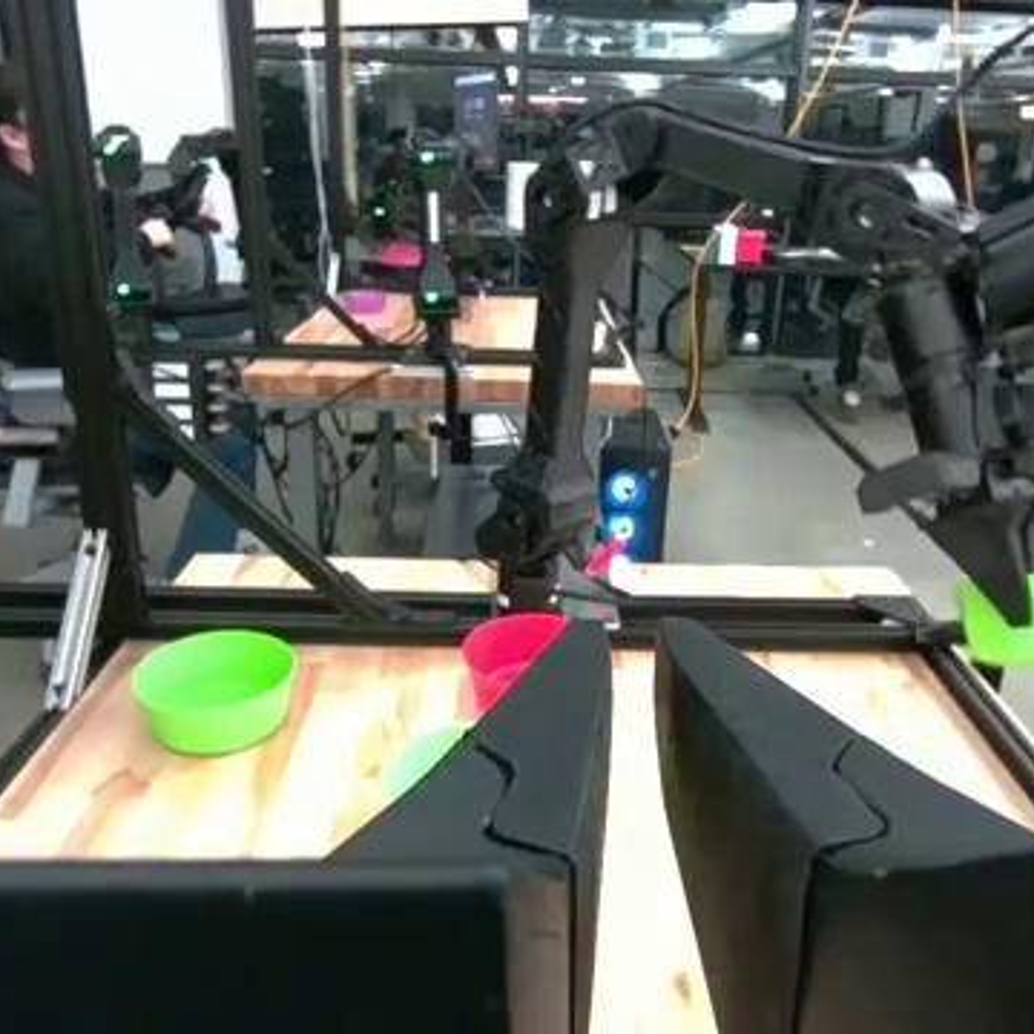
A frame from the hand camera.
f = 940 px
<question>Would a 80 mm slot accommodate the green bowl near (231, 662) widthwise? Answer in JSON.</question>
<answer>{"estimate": false}</answer>
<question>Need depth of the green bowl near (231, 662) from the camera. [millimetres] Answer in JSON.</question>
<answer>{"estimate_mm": 732}</answer>
